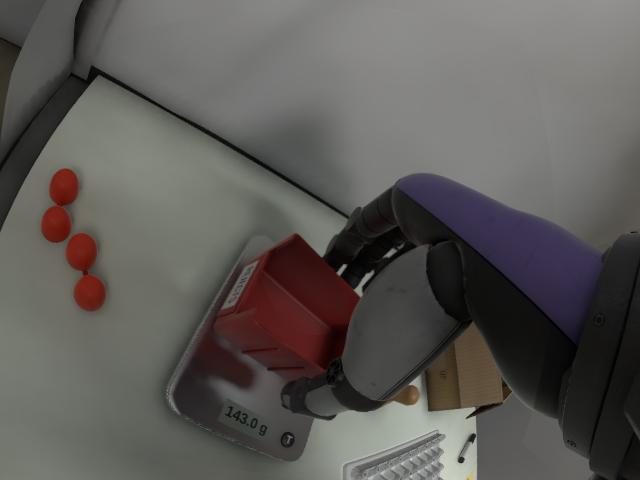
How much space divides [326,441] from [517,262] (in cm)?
34.6

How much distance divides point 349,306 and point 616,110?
49.5 cm

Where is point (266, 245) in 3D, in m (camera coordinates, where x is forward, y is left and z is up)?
(0.344, 0.062, -0.006)

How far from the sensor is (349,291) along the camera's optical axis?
1.020ft

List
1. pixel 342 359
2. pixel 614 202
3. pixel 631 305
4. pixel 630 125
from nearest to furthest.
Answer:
pixel 631 305
pixel 342 359
pixel 630 125
pixel 614 202

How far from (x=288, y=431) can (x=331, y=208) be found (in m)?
0.353

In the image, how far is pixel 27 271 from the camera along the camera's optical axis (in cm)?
15.6

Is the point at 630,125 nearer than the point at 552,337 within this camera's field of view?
No

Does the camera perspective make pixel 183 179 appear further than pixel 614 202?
No

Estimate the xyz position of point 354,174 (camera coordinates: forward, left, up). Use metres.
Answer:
(0.428, -0.050, 0.096)

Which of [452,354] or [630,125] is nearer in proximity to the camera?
[630,125]

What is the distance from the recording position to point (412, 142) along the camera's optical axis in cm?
36.7

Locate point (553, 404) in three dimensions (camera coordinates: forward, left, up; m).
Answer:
(0.070, -0.080, -0.057)

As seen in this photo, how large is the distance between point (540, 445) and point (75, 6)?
5.240 ft

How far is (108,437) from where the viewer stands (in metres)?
0.160

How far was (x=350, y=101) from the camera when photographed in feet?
1.031

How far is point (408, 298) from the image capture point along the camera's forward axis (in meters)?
0.123

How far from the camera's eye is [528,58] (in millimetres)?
233

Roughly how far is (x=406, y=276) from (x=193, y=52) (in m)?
0.285

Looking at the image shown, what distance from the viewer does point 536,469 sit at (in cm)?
70.3

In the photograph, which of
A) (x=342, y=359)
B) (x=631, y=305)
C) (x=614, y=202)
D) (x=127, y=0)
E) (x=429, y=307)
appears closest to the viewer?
(x=631, y=305)

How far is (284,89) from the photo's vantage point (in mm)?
301

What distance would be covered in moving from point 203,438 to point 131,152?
0.293 metres
